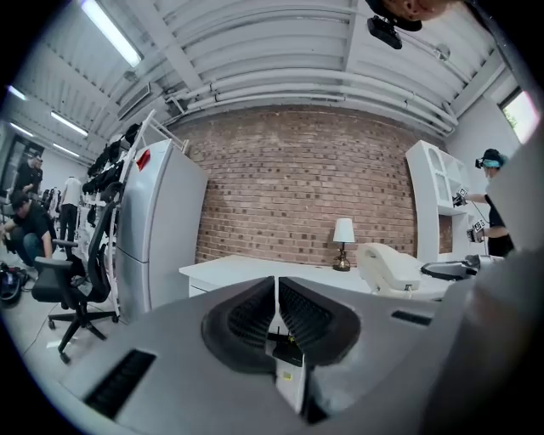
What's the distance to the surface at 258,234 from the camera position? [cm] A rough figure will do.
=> About 109 cm.
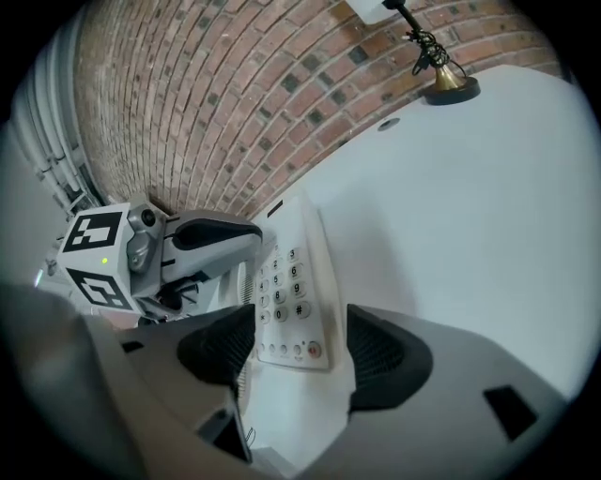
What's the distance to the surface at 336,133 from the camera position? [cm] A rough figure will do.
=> About 35 cm.
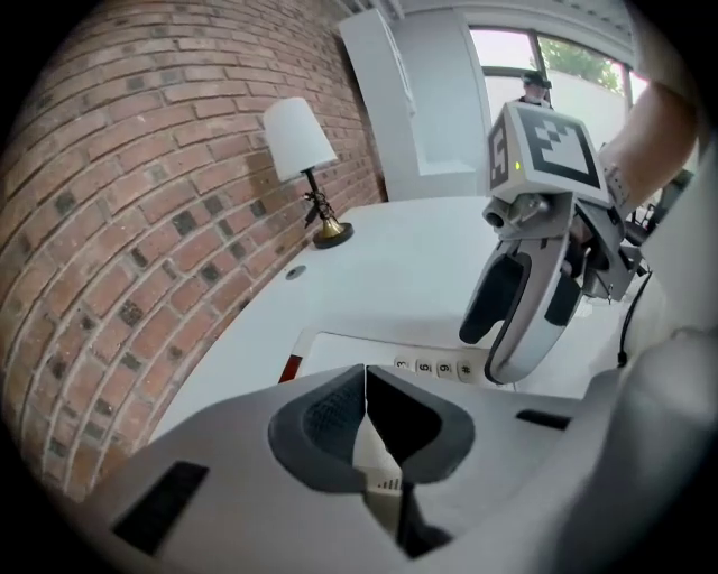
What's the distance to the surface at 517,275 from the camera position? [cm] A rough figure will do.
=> About 11 cm.
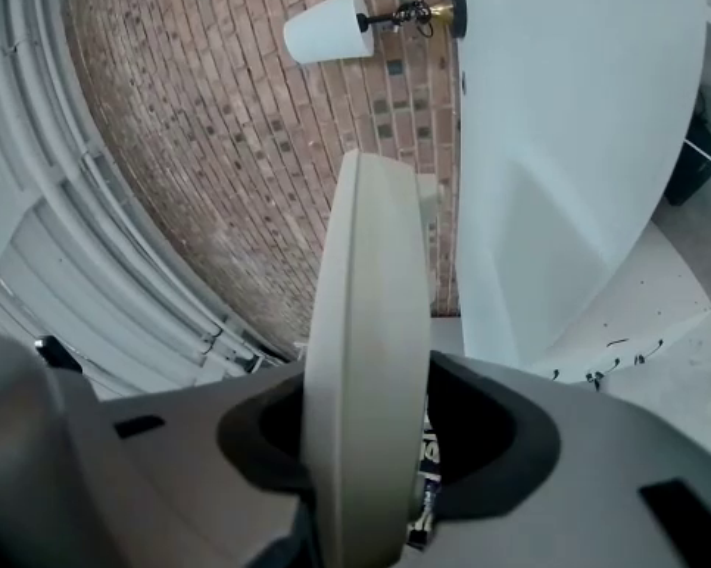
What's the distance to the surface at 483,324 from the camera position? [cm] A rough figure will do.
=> About 47 cm.
